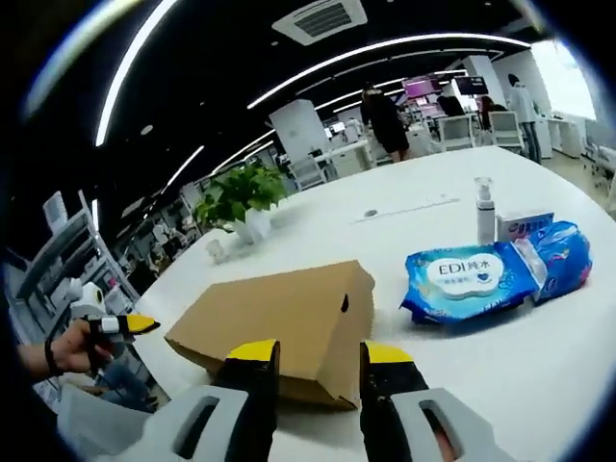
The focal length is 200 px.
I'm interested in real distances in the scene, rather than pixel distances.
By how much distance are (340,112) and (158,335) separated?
6.687 meters

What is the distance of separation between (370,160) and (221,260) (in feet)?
9.886

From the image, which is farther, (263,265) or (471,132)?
(471,132)

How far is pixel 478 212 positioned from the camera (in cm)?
22.5

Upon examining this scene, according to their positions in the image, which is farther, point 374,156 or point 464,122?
point 374,156

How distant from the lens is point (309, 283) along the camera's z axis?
231 millimetres

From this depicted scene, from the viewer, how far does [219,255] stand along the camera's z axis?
769 mm

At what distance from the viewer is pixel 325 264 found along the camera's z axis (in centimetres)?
43.3

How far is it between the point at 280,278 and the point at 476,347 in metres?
0.256

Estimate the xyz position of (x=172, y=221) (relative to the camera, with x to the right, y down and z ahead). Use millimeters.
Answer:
(-4518, -791, 5179)

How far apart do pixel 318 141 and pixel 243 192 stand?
16.982ft

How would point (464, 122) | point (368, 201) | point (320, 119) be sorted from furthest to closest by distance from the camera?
point (320, 119) > point (464, 122) > point (368, 201)

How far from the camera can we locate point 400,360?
79 mm

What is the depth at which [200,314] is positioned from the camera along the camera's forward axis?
0.859ft

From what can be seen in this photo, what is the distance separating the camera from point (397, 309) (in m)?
0.255

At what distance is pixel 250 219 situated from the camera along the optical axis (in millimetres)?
729

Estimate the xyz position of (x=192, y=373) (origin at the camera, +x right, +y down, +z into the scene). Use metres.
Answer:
(-0.242, 0.247, 0.286)

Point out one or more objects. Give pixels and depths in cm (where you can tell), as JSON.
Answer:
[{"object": "pump bottle", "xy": [484, 209], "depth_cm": 21.3}, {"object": "small carton", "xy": [521, 225]}, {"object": "box", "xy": [289, 320], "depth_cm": 18.5}]
